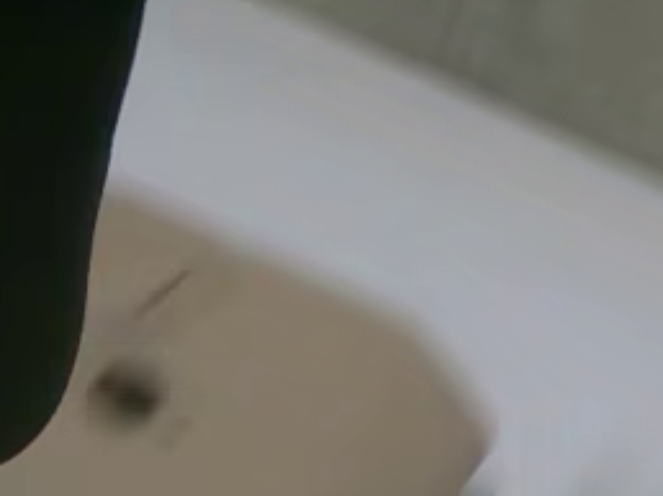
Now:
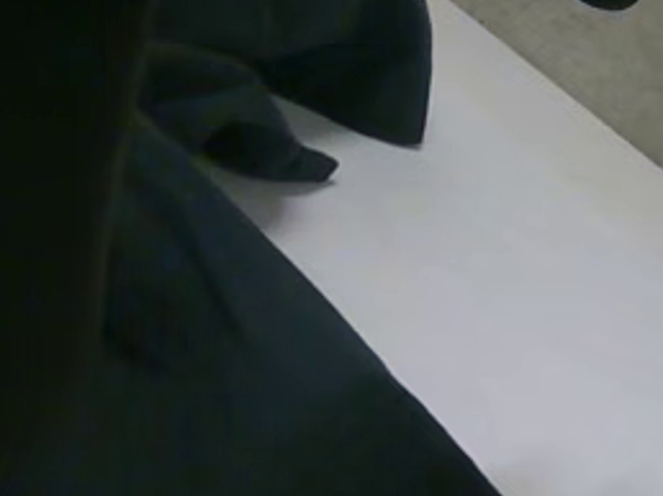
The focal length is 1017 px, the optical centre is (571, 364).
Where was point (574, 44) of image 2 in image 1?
out of view
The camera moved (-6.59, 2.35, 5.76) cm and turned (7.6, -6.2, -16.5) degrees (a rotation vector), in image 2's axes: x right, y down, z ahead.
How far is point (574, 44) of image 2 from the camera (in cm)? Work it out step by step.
Match in image 1: out of view, so can't triangulate
Depth ≈ 78.2 cm
